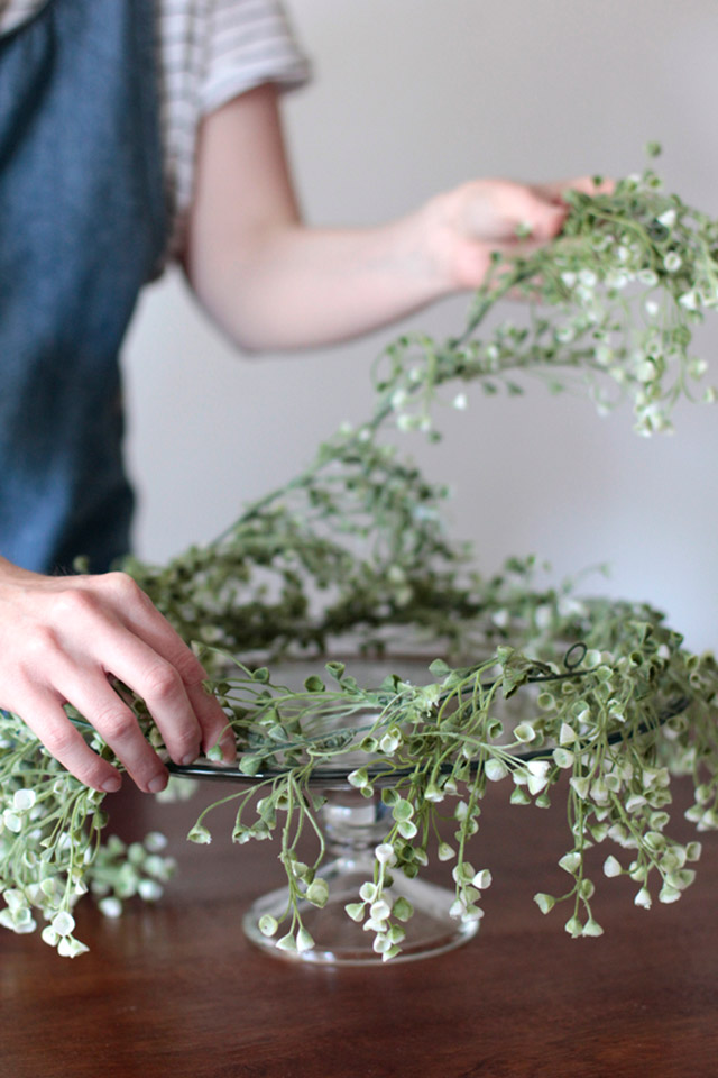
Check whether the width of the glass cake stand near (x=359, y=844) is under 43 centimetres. Yes.
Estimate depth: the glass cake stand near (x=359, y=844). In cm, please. 84.1 centimetres.
